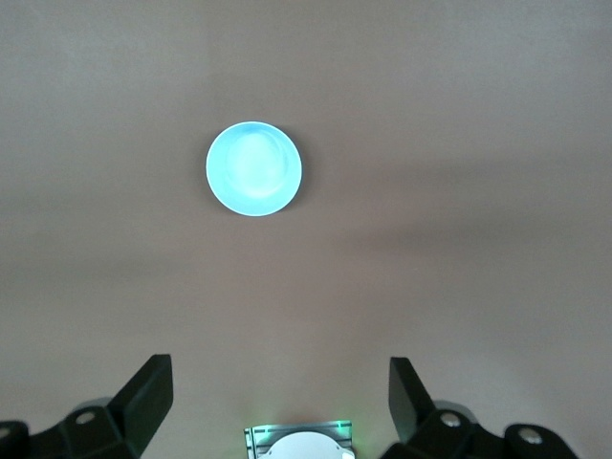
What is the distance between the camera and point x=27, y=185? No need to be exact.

50cm.

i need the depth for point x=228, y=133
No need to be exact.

46cm.

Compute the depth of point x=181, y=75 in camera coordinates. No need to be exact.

46cm.

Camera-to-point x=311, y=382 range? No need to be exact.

64cm.

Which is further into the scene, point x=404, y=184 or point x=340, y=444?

Point x=340, y=444.

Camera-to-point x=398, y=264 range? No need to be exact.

57cm.

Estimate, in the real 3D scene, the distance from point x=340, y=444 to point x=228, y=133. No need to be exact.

60cm.

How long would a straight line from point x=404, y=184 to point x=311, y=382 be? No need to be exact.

37cm.

